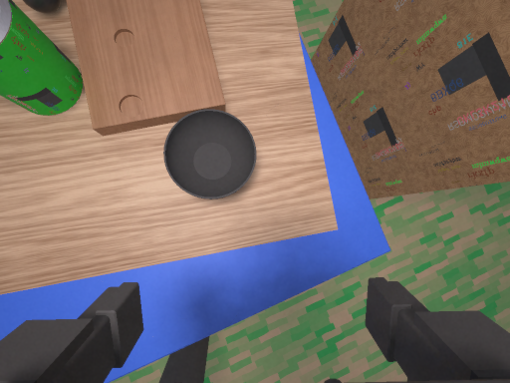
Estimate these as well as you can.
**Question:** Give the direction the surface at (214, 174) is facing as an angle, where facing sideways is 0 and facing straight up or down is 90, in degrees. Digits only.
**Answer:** 88

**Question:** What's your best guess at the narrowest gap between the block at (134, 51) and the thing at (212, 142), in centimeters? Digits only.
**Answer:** 1.1

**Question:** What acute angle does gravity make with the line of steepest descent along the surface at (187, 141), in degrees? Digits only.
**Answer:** 46

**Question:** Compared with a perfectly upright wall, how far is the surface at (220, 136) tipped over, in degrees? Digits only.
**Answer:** 53

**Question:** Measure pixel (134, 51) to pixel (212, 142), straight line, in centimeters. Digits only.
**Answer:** 13.2

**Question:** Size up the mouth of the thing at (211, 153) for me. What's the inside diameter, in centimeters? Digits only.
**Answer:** 9.4

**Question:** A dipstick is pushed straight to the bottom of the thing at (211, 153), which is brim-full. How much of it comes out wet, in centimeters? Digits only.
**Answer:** 3.8

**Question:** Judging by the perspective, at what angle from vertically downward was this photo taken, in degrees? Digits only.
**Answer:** 9

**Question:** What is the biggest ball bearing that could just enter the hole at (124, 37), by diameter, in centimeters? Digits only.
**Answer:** 2.2

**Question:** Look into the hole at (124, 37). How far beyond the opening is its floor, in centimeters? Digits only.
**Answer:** 0.5

